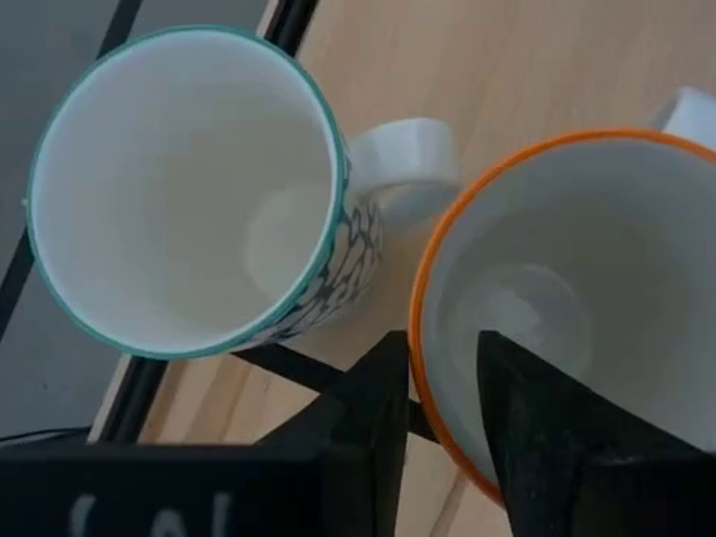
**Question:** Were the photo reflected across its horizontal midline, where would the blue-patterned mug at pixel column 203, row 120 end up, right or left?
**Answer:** left

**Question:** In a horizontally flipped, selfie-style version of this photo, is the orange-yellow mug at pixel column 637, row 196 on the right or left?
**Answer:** left

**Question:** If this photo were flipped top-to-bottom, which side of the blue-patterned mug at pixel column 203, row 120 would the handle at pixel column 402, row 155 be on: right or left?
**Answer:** right

